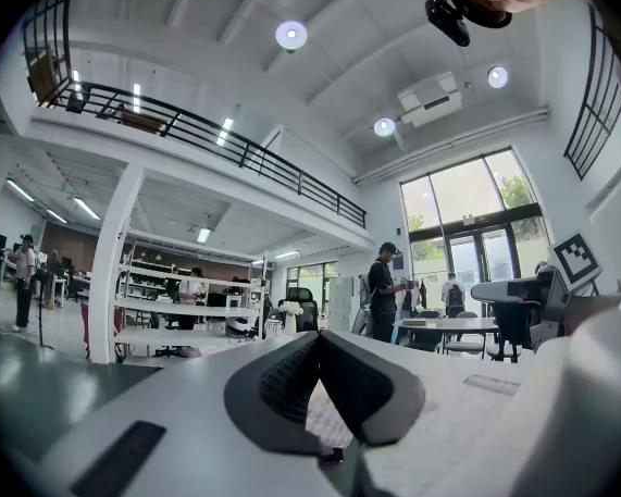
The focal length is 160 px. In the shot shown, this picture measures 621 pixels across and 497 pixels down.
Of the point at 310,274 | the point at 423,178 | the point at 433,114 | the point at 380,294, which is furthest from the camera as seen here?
the point at 310,274

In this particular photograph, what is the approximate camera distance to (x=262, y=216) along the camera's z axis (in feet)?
11.05

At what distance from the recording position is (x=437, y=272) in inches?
129.41

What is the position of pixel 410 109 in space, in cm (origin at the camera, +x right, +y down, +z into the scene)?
(233.9, -332.7, 281.1)

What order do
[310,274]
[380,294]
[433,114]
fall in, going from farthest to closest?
[310,274] → [433,114] → [380,294]

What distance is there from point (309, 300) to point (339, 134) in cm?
521.1

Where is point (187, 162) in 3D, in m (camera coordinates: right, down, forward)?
(-1.682, -1.162, 1.809)

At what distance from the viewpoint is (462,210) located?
124.92 inches

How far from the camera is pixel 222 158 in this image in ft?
8.08

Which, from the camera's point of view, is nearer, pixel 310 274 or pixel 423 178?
pixel 423 178

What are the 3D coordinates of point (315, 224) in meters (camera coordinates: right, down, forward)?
(0.105, -0.473, 3.215)

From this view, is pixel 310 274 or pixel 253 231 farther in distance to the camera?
pixel 310 274

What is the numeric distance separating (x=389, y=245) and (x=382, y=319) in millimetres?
915

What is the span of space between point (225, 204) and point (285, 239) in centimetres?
202.1

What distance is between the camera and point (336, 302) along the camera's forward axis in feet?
14.85

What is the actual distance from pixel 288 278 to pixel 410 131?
6.50 metres

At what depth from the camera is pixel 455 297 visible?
8.534ft

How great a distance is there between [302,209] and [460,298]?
143.90 inches

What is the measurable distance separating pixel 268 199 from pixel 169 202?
2226 mm

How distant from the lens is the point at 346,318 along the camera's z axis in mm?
4143

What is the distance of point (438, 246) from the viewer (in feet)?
11.43

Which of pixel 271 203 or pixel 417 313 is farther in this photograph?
pixel 417 313

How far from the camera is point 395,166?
4227 mm
